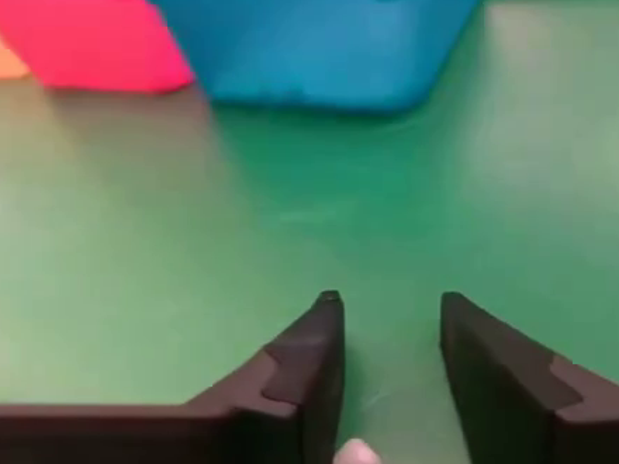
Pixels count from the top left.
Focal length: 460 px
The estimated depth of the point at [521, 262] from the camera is 11.0 cm.
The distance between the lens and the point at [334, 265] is 12.8 cm.
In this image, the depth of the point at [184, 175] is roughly 17.8 cm.
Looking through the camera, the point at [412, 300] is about 11.3 cm away.
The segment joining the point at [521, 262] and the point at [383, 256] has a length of 3.6 cm.
